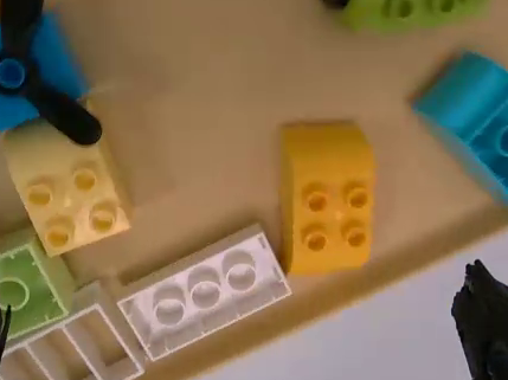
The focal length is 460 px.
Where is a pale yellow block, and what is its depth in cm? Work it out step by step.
Location: (65, 182)
Edge pixels: (20, 197), (112, 164)
Apparent size = √((112 - 20)² + (197 - 164)²) = 98 px
Real size ≈ 3.4 cm
Distance = focal length × real size / apparent size = 460 × 3.4 / 98 = 16.0 cm
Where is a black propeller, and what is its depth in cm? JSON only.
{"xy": [11, 73], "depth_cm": 15.1}
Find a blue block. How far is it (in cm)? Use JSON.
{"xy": [478, 109], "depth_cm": 17.9}
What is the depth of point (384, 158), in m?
0.198
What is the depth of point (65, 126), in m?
0.155
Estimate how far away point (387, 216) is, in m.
0.205
